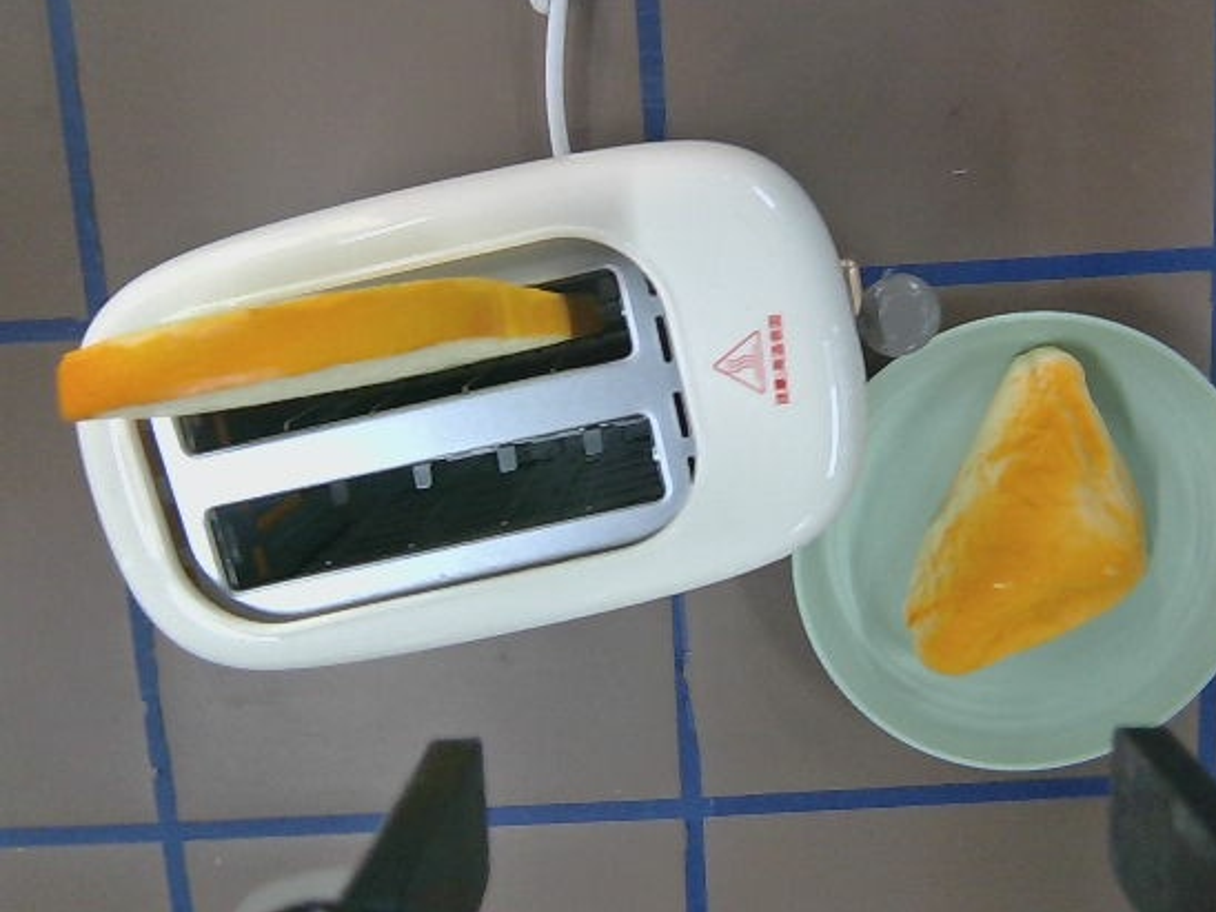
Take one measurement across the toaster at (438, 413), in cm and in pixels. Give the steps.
Actual size ≈ 22.0 cm
Endpoints: (91, 488), (852, 325)
Size in the image = sqrt((852 - 91)^2 + (488 - 325)^2) = 778 px
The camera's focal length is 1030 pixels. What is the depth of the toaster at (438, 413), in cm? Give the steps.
Depth = focal length * actual size / size in the image = 1030 * 22.0 / 778 = 29.1 cm
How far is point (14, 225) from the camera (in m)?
0.441
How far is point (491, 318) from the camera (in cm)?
23.1
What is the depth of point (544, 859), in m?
0.485
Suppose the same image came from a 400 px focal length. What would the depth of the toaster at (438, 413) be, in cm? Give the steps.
Depth = focal length * actual size / size in the image = 400 * 22.0 / 778 = 11.3 cm
